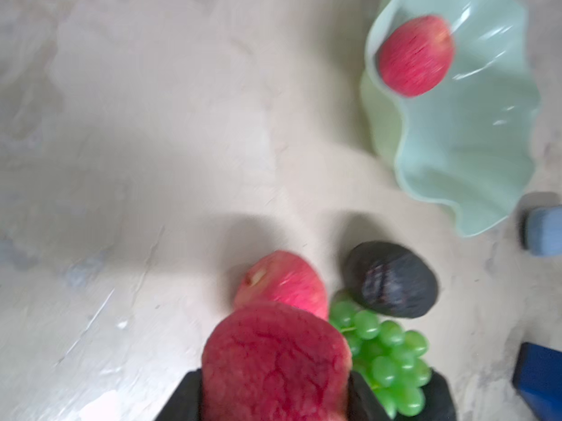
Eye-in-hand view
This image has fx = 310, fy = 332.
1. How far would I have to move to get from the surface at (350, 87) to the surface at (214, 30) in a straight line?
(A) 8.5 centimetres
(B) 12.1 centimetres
B
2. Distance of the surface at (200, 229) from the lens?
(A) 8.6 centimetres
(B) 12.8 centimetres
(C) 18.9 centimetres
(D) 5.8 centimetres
C
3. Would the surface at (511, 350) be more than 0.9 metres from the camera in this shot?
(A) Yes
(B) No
B
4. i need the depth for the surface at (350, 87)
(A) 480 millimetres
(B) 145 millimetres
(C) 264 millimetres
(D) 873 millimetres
C
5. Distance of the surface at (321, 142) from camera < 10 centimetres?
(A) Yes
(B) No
B
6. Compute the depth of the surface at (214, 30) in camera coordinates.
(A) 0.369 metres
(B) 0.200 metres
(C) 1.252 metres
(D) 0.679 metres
B
